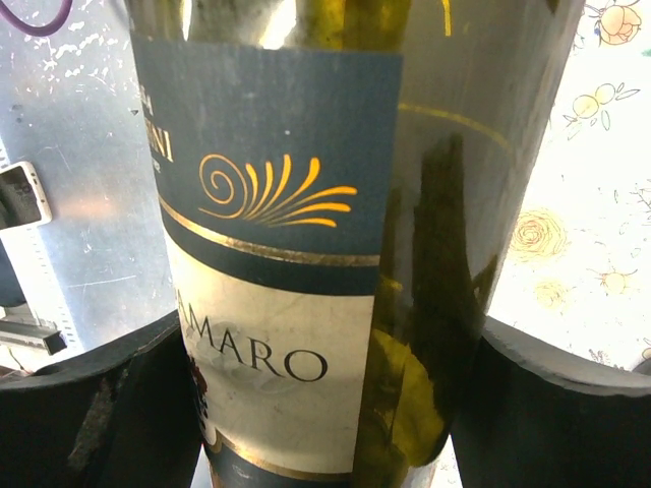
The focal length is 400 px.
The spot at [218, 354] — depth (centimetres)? 7.7cm
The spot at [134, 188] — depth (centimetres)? 41.5cm
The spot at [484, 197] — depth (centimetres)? 6.6cm
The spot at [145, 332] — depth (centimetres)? 10.0cm
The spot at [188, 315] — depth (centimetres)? 8.1cm
